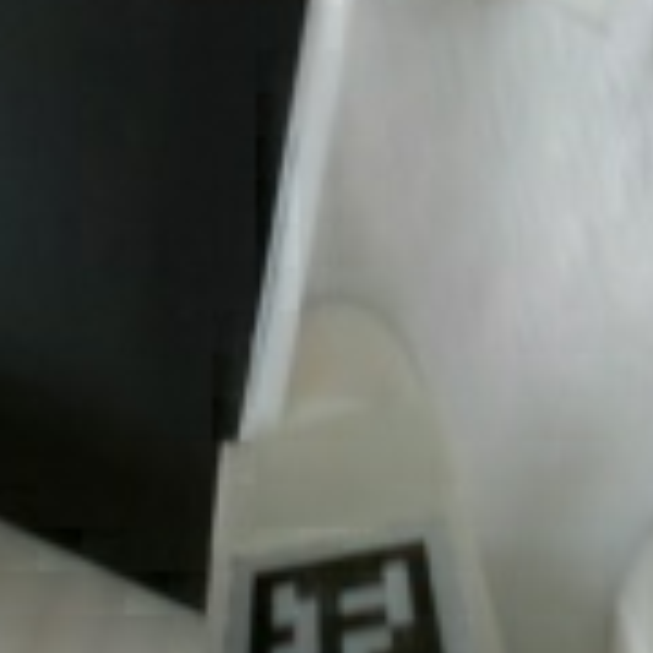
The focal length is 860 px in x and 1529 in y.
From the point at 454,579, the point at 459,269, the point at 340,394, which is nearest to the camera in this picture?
the point at 454,579

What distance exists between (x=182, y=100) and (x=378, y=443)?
0.164 feet

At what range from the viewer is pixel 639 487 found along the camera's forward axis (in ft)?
0.49

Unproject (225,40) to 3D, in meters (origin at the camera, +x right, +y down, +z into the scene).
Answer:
(-0.016, -0.025, 0.137)

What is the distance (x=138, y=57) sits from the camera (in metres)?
0.14

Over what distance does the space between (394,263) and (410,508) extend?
4.5 centimetres

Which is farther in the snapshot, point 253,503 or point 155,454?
point 155,454

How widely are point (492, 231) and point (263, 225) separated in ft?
0.12

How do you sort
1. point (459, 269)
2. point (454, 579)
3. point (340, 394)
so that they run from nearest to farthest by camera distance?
point (454, 579) < point (340, 394) < point (459, 269)

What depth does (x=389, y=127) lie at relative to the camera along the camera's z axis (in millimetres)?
138

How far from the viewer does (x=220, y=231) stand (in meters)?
0.14

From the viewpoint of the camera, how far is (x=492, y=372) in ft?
0.48

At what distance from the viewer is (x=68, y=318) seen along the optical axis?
145 mm

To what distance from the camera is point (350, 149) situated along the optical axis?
0.455 feet

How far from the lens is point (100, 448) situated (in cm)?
14.9

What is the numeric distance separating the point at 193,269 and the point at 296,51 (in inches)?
1.05

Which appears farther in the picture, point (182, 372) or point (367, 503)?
point (182, 372)

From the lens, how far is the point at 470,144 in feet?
0.46

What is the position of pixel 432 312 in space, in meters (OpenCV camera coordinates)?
(0.017, -0.001, 0.144)

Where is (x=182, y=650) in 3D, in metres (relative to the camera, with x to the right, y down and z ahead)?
(-0.025, 0.031, 0.146)

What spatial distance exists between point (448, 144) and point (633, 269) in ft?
0.11

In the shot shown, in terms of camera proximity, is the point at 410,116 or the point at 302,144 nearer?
the point at 302,144
